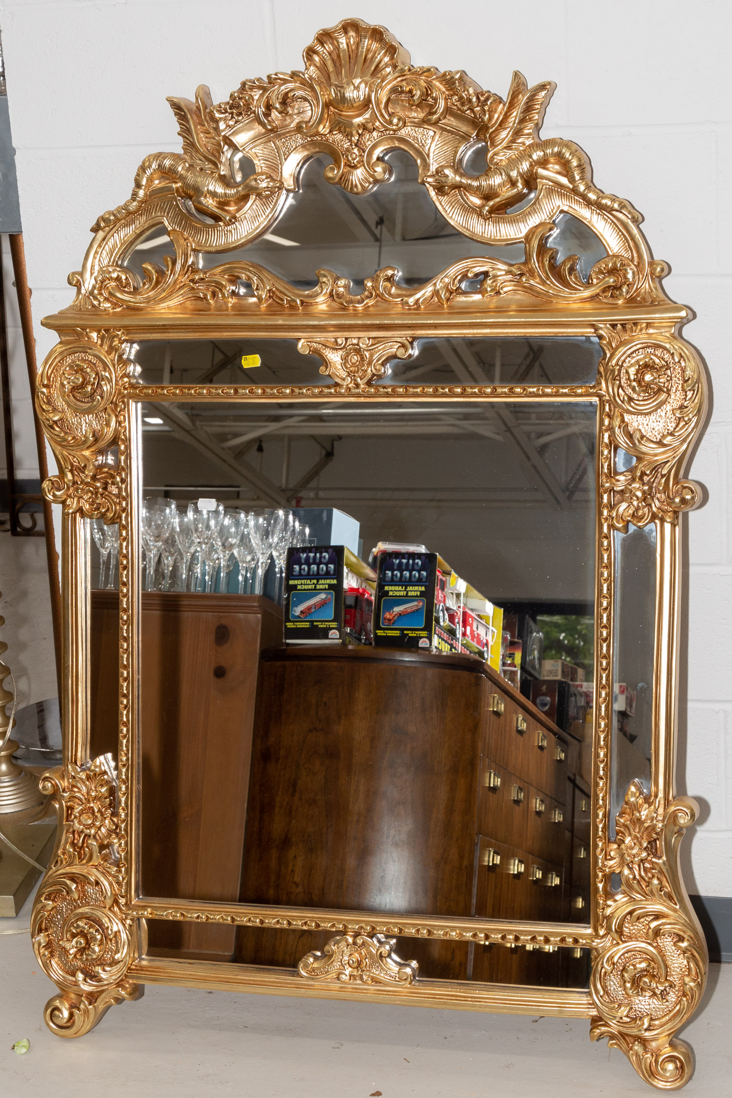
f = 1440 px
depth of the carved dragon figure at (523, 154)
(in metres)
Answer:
~2.19 meters
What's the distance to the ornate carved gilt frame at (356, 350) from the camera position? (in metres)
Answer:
~2.23 meters
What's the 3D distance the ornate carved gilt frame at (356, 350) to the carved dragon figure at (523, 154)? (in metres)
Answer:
~0.39 meters
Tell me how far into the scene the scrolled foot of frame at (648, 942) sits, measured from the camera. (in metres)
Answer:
~2.14 meters
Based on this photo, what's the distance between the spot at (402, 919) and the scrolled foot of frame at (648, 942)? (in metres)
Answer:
~0.37 meters
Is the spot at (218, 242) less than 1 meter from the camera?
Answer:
No
